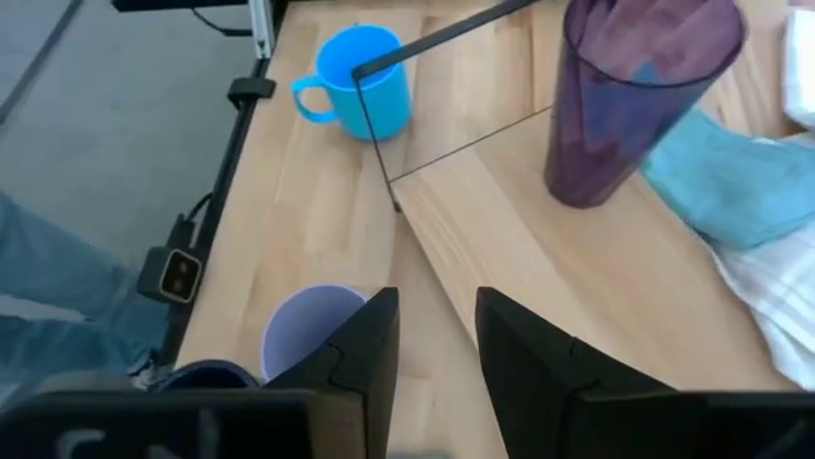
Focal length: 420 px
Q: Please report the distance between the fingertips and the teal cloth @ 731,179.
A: 359 mm
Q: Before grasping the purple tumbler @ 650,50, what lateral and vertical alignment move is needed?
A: Right by 149 mm; up by 73 mm
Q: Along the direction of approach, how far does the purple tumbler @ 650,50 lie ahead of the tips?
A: 197 mm
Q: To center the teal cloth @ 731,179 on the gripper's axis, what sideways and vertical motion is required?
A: Right by 263 mm; down by 23 mm
